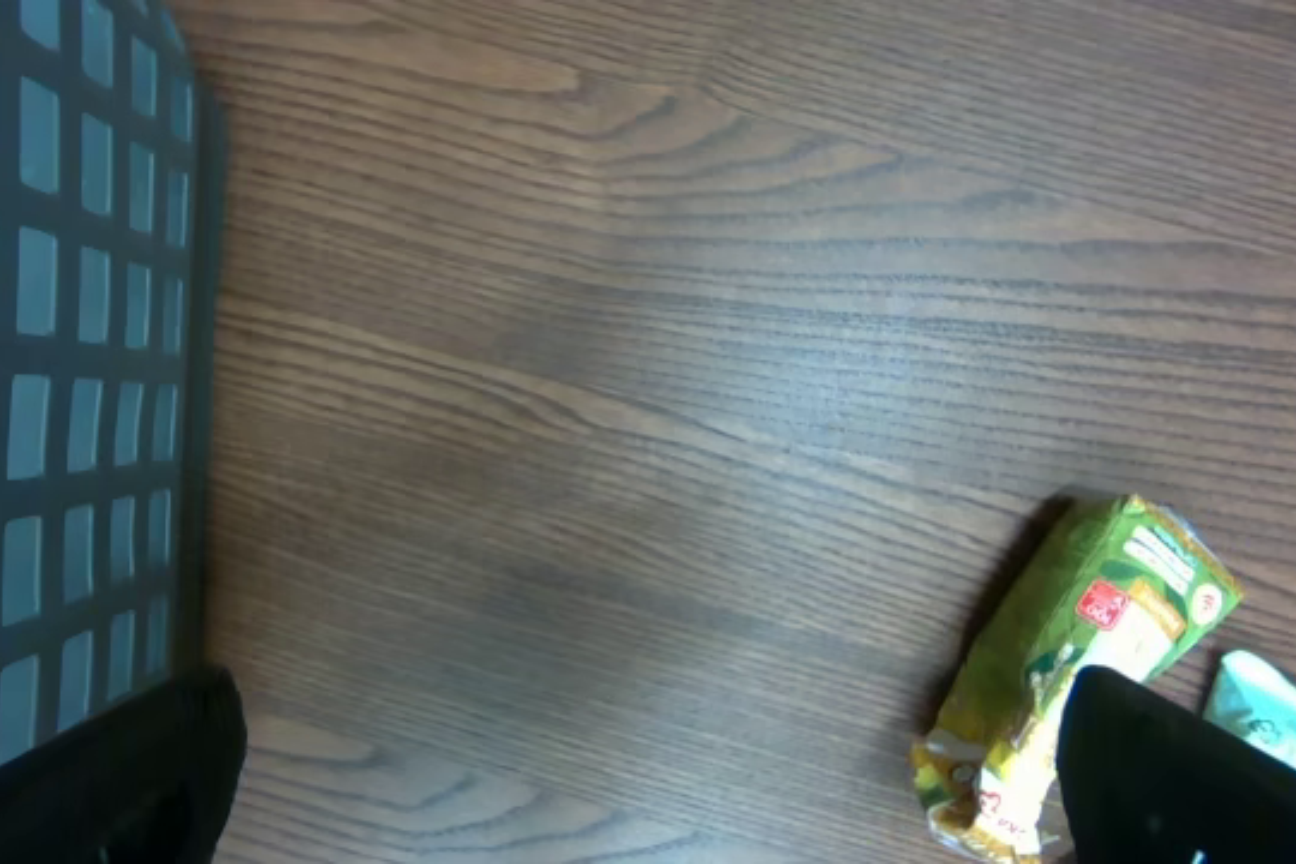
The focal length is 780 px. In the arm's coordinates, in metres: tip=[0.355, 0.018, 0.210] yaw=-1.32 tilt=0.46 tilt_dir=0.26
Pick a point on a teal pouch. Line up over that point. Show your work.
Teal pouch: pixel (1263, 709)
Where the gripper would land: (637, 520)
Offset right in the image ≈ 0.244 m
Offset up in the image ≈ -0.070 m
Image right, in the arm's axes = (cos(yaw), sin(yaw)) = (cos(-1.32), sin(-1.32)) = (0.248, -0.969)
Image up, in the arm's axes = (-sin(yaw), cos(yaw)) = (0.969, 0.248)
Move = offset right × image right + offset up × image up = 0.244 × (0.248, -0.969) + (-0.070) × (0.969, 0.248) = (-0.007, -0.254) m
Target = tip + move = (0.355, 0.018) + (-0.007, -0.254) = (0.348, -0.236) m
Length of the move = √((-0.007)² + (-0.254)²) = 0.254 m
Lined up to begin with (within 0.02 m)? 0.254 ≥ 0.02, so no
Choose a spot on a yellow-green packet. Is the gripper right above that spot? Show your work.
Yellow-green packet: pixel (1124, 591)
Where the gripper would land: (637, 520)
Offset right in the image ≈ 0.164 m
Offset up in the image ≈ -0.017 m
Image right, in the arm's axes = (cos(yaw), sin(yaw)) = (cos(-1.32), sin(-1.32)) = (0.248, -0.969)
Image up, in the arm's axes = (-sin(yaw), cos(yaw)) = (0.969, 0.248)
Move = offset right × image right + offset up × image up = 0.164 × (0.248, -0.969) + (-0.017) × (0.969, 0.248) = (0.024, -0.163) m
Target = tip + move = (0.355, 0.018) + (0.024, -0.163) = (0.379, -0.145) m
Length of the move = √(0.024² + (-0.163)²) = 0.165 m
Lined up (within 0.02 m)? 0.165 ≥ 0.02, so no
